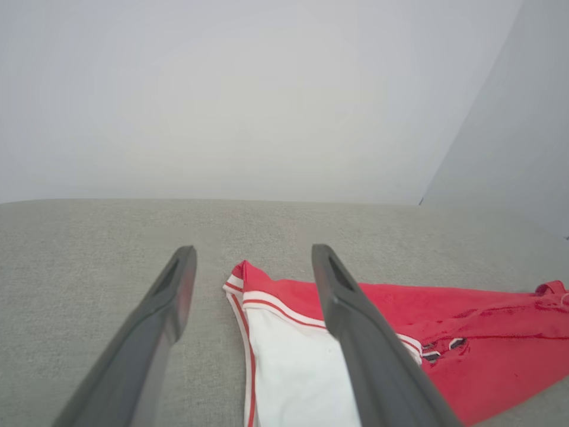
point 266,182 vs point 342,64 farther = Point 266,182.
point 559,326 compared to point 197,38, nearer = Point 559,326.
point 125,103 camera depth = 0.501 m.
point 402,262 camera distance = 0.379 m.
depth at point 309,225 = 0.415 m.
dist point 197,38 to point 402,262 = 0.470 m.
